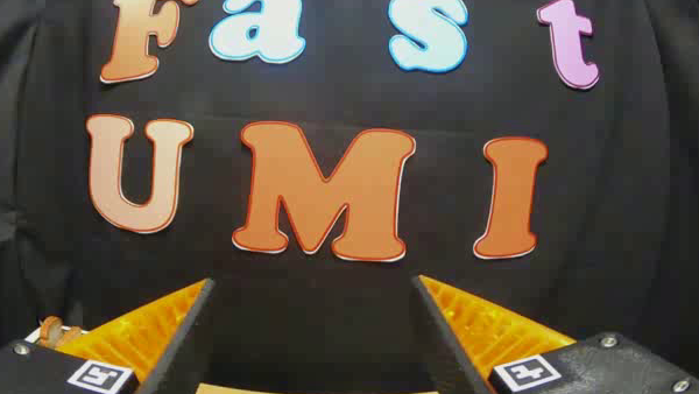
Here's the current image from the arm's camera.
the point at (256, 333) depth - 812 millimetres
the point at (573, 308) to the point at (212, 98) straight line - 1082 millimetres
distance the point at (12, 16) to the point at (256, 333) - 1170 millimetres
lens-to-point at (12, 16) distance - 628 millimetres
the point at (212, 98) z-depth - 774 millimetres
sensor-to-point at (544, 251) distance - 826 millimetres
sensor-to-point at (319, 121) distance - 779 millimetres
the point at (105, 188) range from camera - 783 millimetres
